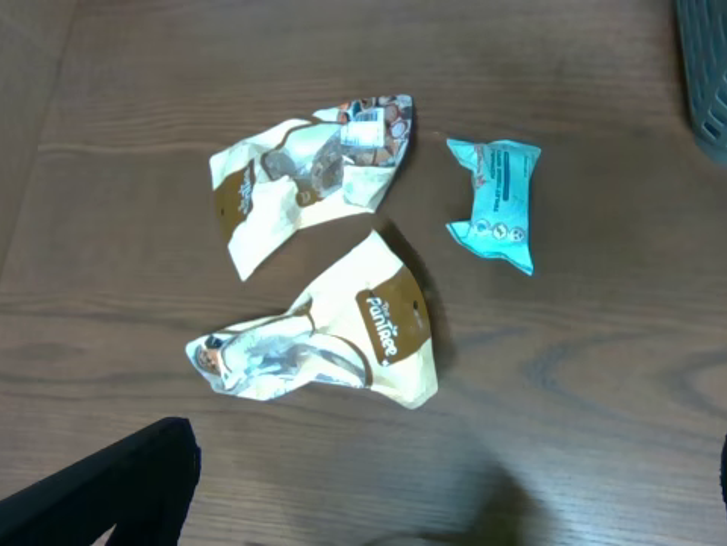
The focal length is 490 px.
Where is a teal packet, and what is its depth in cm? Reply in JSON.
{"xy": [494, 234], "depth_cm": 40.4}
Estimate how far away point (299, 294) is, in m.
0.471
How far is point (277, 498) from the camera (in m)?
0.429
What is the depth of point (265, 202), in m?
0.458
